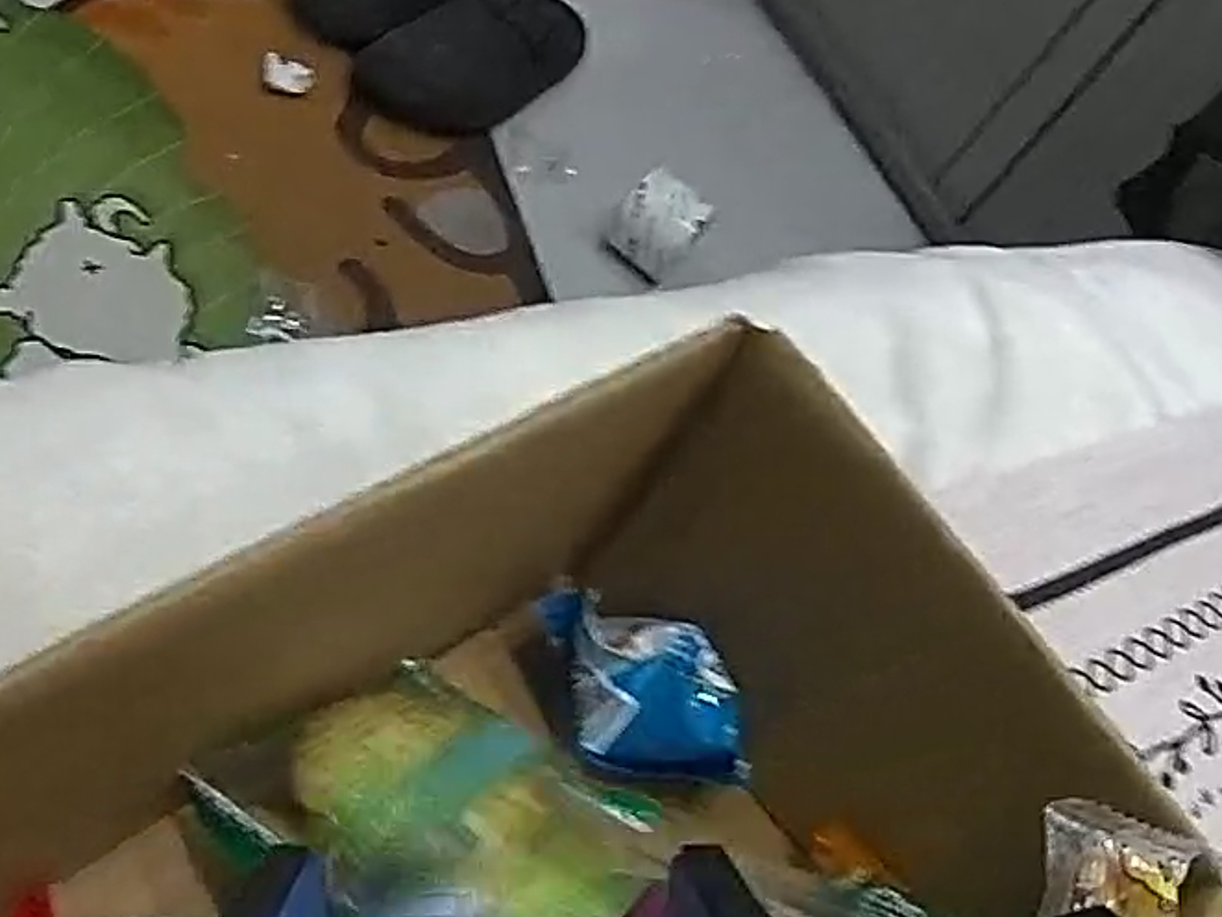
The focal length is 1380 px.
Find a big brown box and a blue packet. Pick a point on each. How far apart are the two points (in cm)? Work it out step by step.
Big brown box: at (773, 500), depth ≈ 27.5 cm
Blue packet: at (647, 688), depth ≈ 28.2 cm
Offset in the image plane ≈ 4.6 cm
Depth offset = 28.2 − 27.5 = 0.7 cm
Total distance = √(offset in the image plane² + depth offset²) = √(4.6² + 0.7²) = 4.7 cm
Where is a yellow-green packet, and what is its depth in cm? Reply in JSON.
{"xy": [450, 777], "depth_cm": 24.0}
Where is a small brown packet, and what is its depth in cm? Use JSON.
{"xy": [1123, 868], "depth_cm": 22.9}
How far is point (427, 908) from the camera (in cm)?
21.8
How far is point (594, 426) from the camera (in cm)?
24.4
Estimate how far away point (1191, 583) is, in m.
0.414
